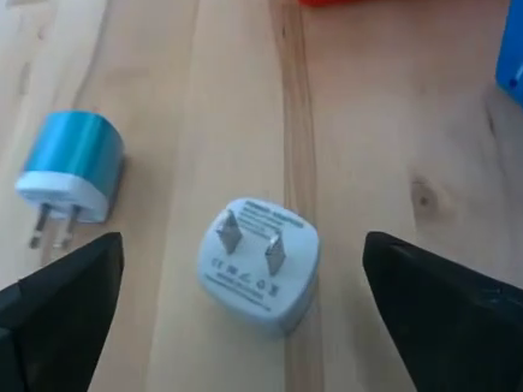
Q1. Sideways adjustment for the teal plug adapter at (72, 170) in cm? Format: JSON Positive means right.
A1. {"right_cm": -5.9}

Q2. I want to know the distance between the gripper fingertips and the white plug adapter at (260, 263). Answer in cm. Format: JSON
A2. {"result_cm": 0.9}

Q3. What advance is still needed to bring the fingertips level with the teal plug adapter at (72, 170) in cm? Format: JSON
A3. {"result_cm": 3.3}

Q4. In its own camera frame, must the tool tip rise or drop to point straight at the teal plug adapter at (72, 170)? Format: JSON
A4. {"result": "up"}

